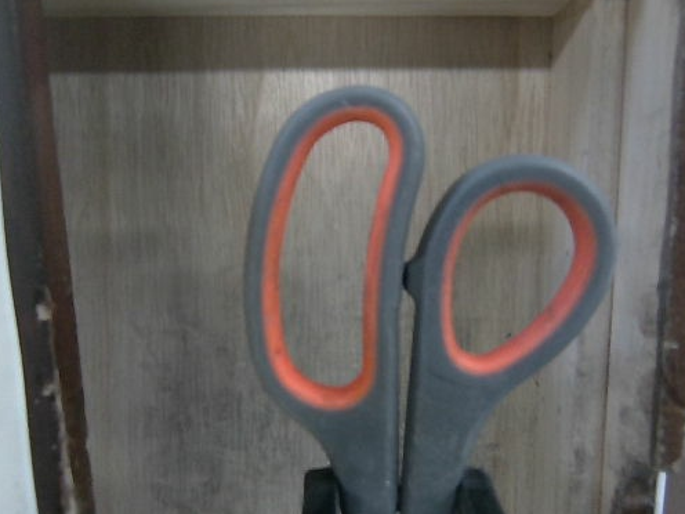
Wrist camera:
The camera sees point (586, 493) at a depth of 19 cm.
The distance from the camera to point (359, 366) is 23 cm.
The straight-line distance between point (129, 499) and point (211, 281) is 9 cm.
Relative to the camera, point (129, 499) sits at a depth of 24 cm.
